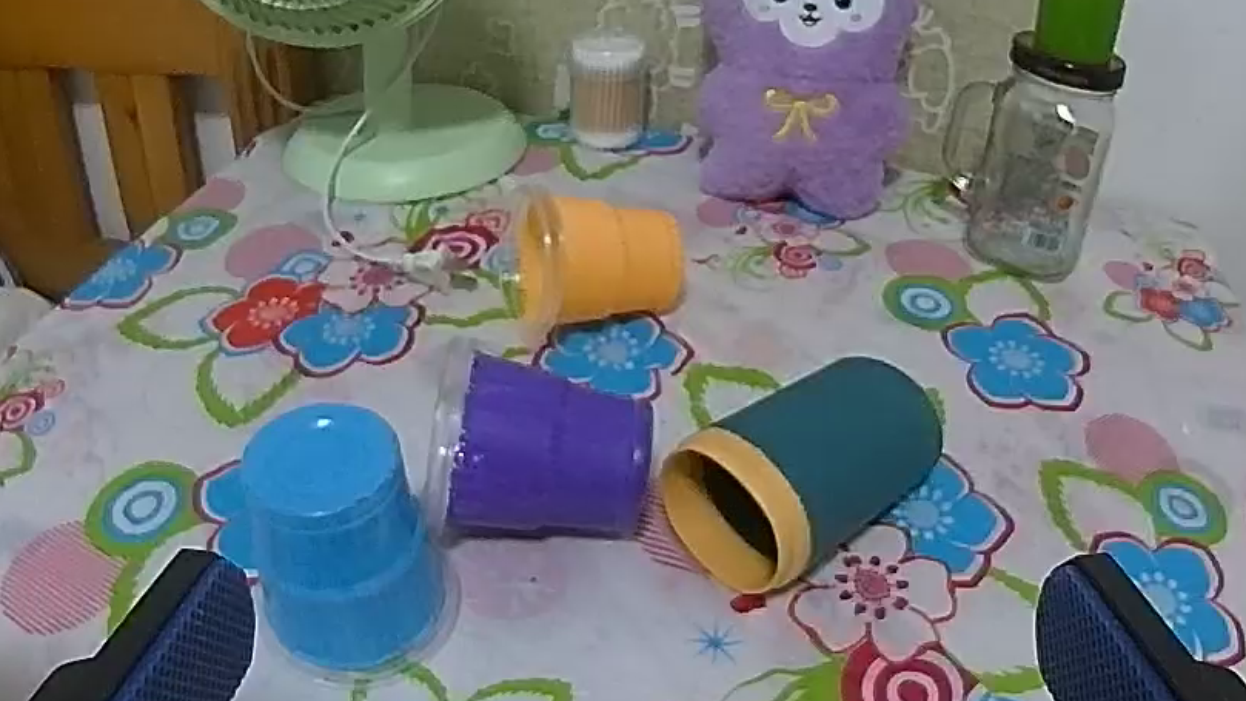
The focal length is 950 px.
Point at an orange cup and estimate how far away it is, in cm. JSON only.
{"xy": [604, 259], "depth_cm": 45.9}
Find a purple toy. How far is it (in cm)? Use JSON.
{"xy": [804, 68], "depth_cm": 57.4}
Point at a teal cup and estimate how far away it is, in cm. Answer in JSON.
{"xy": [804, 469], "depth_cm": 33.3}
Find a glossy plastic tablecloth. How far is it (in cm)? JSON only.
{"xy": [1037, 469], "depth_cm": 41.2}
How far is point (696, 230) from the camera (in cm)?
59.1
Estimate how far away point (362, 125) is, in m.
0.621
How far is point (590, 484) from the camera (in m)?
0.326
